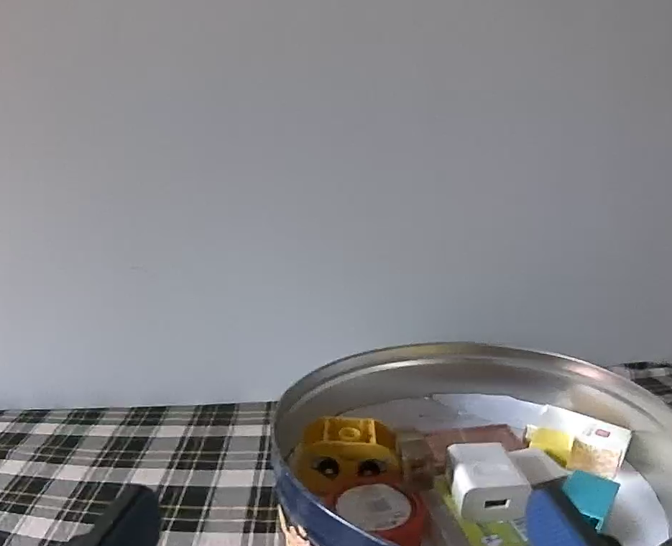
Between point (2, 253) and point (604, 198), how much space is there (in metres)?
0.633

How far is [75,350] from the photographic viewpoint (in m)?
0.383

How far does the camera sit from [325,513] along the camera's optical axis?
15.0 centimetres

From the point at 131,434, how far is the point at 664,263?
61.1cm

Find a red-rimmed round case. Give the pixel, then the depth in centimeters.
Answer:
(380,508), 20.1 centimeters

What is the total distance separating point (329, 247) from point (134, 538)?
0.333 m

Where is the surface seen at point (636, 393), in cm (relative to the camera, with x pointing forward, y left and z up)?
(25.2, -21.4, -7.5)

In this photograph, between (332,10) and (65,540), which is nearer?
(65,540)

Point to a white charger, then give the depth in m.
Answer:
(488, 490), 0.180 m

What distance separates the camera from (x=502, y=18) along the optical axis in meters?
0.369

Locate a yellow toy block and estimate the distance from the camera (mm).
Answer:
(344, 451), 235 mm

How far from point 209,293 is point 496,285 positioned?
27.3 centimetres

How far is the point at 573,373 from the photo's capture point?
30.7 cm

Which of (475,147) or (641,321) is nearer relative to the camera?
(475,147)

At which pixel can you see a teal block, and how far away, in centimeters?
(592, 496), 18.3 centimeters

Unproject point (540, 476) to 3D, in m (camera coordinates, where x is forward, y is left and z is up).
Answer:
(0.208, -0.116, -0.109)

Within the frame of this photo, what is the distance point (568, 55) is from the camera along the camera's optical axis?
0.380 meters

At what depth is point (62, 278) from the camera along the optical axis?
37.4 cm

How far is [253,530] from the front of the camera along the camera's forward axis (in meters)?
0.225

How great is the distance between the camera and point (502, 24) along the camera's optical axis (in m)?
0.370

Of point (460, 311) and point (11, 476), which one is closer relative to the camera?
point (11, 476)
